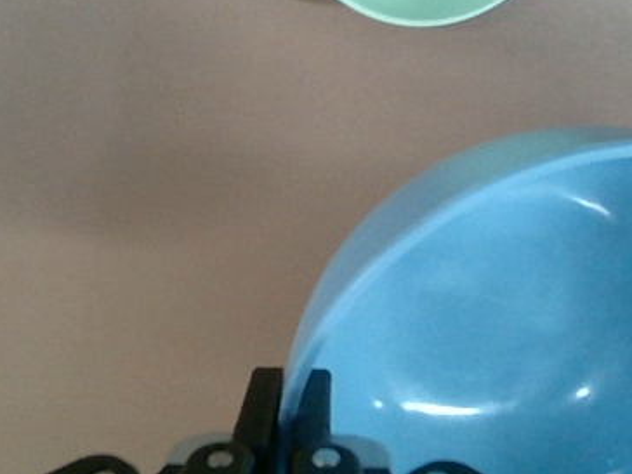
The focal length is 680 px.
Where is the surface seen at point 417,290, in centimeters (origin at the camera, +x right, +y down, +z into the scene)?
(2.9, 1.5, 19.1)

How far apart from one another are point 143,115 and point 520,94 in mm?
210

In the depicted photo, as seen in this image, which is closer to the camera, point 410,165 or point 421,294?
point 421,294

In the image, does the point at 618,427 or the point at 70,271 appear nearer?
the point at 618,427

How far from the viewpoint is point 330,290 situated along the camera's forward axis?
13.8 centimetres

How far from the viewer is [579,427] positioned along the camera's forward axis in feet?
0.656

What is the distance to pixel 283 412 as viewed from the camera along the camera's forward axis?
0.470ft

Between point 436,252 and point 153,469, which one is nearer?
point 436,252

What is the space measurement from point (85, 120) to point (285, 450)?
26.3cm

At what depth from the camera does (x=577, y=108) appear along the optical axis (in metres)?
0.384

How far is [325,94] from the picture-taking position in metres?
0.363

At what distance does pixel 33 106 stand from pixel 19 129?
1.5 centimetres

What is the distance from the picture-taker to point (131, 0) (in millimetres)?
330

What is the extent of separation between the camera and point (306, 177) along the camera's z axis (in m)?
0.384

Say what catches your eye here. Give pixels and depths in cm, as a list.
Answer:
- blue bowl (603, 344): 19.7 cm

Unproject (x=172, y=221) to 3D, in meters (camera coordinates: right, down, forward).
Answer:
(-0.081, -0.009, 0.386)

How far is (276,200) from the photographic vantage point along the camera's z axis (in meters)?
0.388

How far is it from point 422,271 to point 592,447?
72 mm
